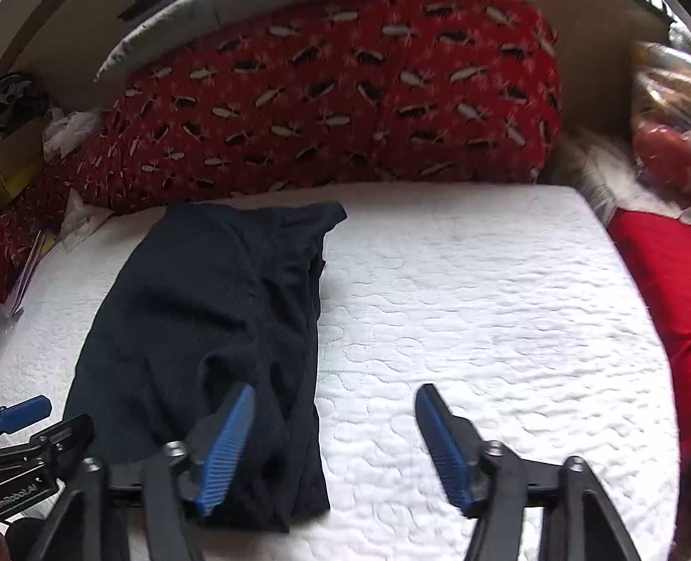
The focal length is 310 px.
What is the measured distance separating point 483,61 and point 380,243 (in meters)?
0.266

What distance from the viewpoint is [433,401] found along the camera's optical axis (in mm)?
93

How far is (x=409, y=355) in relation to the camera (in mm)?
186

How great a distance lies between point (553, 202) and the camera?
0.293m

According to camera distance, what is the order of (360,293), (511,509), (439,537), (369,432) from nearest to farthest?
1. (511,509)
2. (439,537)
3. (369,432)
4. (360,293)

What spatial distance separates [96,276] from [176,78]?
0.948ft

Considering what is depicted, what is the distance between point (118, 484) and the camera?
0.167ft

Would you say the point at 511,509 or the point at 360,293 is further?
the point at 360,293

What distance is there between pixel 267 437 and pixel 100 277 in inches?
13.18

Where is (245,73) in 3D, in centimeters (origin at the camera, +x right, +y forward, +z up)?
(-12.1, 31.0, 26.5)

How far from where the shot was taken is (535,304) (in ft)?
0.653

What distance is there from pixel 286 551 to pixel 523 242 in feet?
0.978

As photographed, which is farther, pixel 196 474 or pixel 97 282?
pixel 97 282

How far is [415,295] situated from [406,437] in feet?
0.336

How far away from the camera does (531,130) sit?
31.3 centimetres

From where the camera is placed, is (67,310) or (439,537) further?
(67,310)

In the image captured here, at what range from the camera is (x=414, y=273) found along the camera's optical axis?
234 mm

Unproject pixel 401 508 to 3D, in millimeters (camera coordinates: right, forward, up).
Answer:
(30, 123, -115)

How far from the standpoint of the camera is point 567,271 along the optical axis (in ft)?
0.713

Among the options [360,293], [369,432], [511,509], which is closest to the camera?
[511,509]

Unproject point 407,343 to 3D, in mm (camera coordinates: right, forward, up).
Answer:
(40, 192, -40)

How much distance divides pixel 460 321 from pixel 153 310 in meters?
0.192

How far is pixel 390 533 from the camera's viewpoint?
11.4 cm
